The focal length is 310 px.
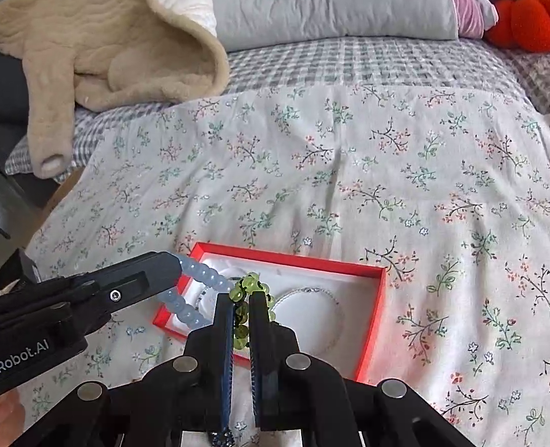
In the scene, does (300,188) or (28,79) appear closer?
(300,188)

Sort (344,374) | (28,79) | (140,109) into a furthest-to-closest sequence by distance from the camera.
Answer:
(28,79), (140,109), (344,374)

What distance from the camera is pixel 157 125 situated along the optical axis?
1.841ft

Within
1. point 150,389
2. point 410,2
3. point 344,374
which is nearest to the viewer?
point 150,389

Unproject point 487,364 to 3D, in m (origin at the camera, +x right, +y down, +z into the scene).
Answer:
(0.182, 0.115, 0.195)

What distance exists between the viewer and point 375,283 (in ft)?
0.74

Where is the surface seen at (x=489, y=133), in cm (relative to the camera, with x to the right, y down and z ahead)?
(30.1, -12.1, 34.1)

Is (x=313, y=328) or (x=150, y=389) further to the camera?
(x=313, y=328)

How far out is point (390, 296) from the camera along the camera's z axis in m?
0.26

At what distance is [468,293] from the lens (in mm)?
240

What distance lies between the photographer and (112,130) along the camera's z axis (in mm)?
630

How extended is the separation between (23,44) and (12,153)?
0.49 m

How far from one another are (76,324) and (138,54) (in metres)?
0.90

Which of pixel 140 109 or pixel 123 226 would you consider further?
pixel 140 109

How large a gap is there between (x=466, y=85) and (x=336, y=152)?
0.833 ft

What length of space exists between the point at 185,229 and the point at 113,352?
0.583 ft

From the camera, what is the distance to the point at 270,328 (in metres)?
0.09

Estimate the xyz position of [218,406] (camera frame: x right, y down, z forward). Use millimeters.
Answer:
(-13, 45, 66)

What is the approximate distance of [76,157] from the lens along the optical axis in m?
0.73

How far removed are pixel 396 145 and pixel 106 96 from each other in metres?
0.83

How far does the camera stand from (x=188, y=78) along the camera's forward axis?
0.55 m

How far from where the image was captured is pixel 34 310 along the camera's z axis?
8.5cm

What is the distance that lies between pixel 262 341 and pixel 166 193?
0.41m
